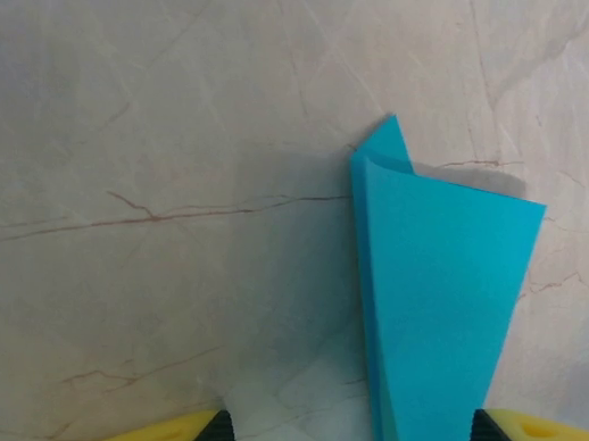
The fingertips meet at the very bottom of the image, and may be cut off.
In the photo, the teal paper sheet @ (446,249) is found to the right of the gripper.
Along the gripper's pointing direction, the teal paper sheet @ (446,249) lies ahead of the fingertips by 4.0 cm.
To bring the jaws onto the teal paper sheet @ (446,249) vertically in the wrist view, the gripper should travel 2.3 cm up.
